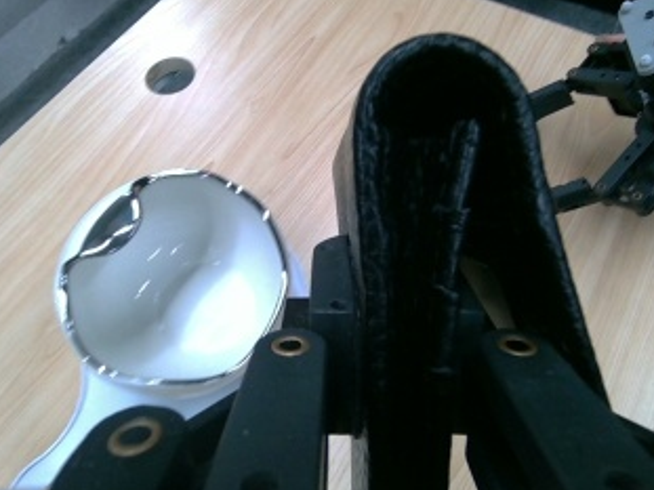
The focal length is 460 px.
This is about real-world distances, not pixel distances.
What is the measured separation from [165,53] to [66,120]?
0.388 feet

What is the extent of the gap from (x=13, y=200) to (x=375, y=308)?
431 millimetres

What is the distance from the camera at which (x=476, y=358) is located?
0.07 m

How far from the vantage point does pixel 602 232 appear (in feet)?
1.17

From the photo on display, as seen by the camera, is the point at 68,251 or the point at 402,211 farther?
the point at 68,251

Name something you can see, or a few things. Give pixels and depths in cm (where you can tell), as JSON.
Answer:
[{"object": "mirror", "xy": [173, 280]}, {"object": "wallet", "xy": [453, 207], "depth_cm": 7.8}]

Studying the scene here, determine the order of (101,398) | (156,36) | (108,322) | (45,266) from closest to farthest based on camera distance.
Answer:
(108,322) < (101,398) < (45,266) < (156,36)

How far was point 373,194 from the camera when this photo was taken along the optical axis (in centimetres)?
7.8

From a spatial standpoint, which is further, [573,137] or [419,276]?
[573,137]

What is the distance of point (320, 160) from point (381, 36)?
6.42 inches

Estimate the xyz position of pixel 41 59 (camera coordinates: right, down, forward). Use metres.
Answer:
(-0.846, -0.548, 1.351)

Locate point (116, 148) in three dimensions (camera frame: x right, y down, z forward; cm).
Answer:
(-19.2, -8.8, 41.8)

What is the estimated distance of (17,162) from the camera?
0.42 meters

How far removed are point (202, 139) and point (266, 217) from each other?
0.18 meters

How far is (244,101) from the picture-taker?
17.10 inches

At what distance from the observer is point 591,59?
1.128 ft

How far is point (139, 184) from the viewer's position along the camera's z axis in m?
0.26

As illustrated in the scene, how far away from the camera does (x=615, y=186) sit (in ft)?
0.96
